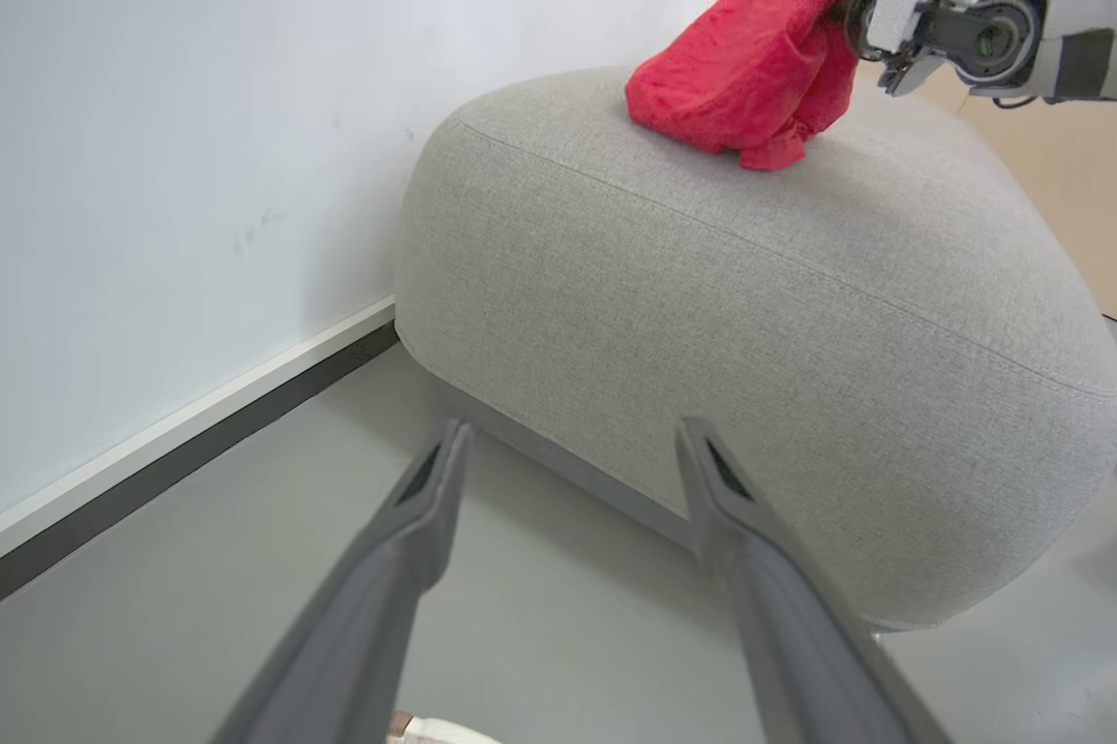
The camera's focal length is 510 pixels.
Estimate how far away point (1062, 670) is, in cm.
49.8
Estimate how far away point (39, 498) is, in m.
0.352
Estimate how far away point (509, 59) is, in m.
0.596
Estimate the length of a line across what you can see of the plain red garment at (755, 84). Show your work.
Physical span ≈ 15.2 cm
Endpoints: (627, 84), (852, 84)
Apparent span = 852 − 627 = 225 px
